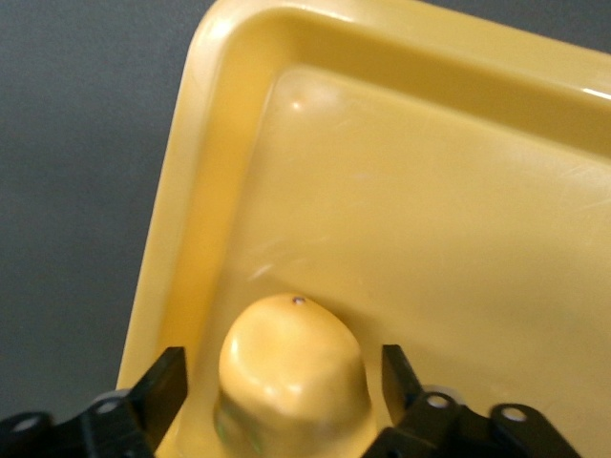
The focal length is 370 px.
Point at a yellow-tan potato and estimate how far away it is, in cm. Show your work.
Position in the image: (291, 366)
Opposite edges: (219, 375), (366, 375)
Span in the image = 366 - 219 = 147 px
Actual span ≈ 5.7 cm
Depth = focal length · actual span / span in the image = 370 · 5.7 / 147 = 14.3 cm
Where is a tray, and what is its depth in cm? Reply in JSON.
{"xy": [430, 191], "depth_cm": 15.7}
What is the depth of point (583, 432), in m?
0.17
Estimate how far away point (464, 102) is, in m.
0.14
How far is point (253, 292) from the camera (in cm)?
17.9
